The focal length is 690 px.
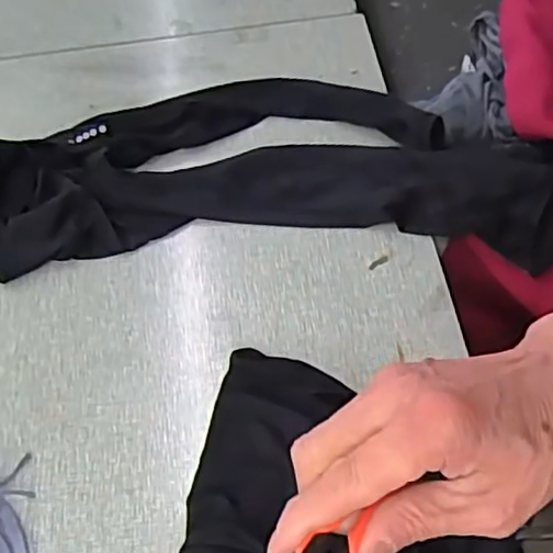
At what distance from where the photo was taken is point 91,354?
67.5cm

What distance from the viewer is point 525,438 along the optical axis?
0.931 feet

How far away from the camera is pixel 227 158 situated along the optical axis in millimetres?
790

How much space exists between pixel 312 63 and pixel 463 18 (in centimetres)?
137.7

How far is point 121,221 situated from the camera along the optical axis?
747mm

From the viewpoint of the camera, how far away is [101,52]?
92.6 centimetres

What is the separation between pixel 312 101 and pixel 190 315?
0.305 meters

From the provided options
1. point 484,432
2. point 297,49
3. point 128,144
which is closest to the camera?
point 484,432

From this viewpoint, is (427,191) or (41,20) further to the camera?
(41,20)

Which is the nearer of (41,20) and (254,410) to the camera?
(254,410)

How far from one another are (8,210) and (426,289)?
0.453 m

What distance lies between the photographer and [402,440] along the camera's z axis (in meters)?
0.282

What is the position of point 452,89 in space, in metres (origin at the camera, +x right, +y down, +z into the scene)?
(0.191, -0.203, 0.759)

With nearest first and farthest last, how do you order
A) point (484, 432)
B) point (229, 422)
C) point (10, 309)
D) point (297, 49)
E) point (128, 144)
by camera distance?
point (484, 432) < point (229, 422) < point (10, 309) < point (128, 144) < point (297, 49)

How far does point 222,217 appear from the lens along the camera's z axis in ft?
2.465

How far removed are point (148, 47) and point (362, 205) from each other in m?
0.398

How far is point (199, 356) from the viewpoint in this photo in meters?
0.664

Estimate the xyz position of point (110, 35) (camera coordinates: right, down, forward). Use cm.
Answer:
(-22.9, -33.2, 96.0)

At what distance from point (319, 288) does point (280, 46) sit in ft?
1.223

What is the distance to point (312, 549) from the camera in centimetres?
29.9

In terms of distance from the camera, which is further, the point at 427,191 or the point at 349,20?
the point at 349,20

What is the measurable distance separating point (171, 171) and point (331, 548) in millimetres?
557

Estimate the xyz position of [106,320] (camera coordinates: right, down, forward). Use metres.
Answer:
(-0.171, 0.045, 0.697)
